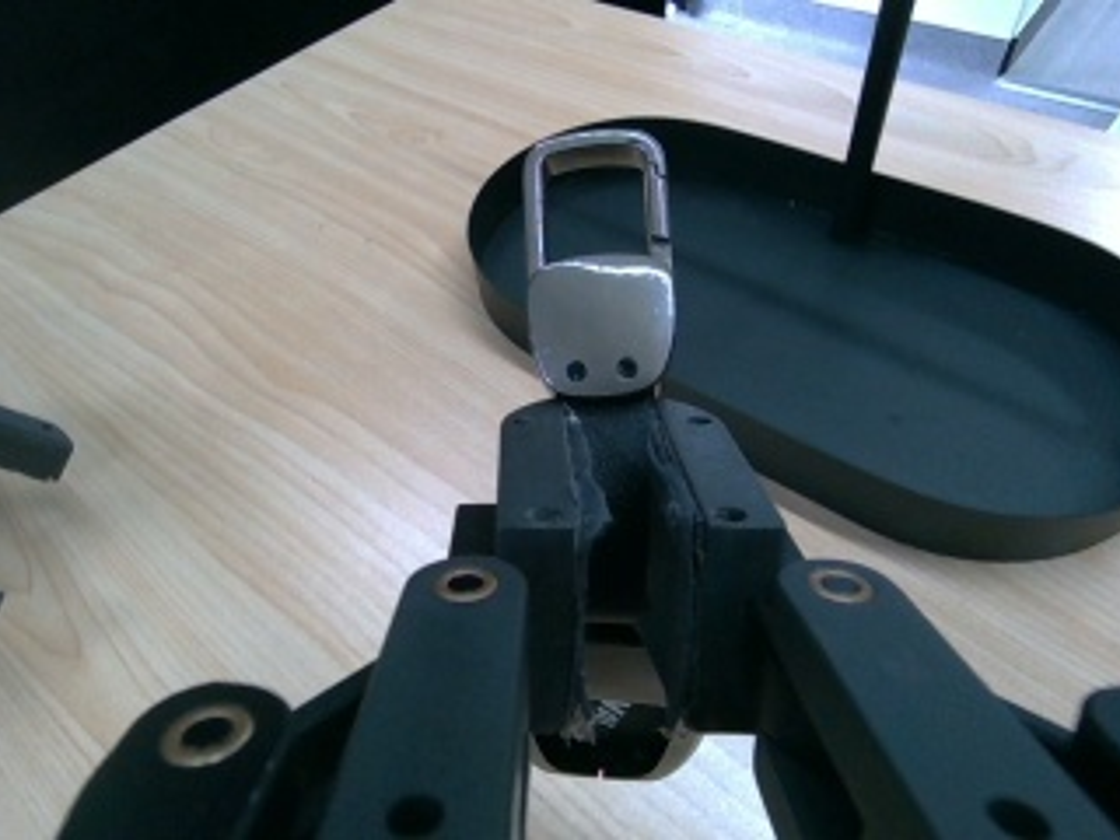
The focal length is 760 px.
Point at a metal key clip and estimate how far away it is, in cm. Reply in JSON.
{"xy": [600, 299], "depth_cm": 9.4}
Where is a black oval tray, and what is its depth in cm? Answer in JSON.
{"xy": [946, 365], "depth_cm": 30.5}
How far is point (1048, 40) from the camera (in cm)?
156.0
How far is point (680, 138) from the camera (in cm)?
38.4
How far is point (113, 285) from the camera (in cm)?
39.1
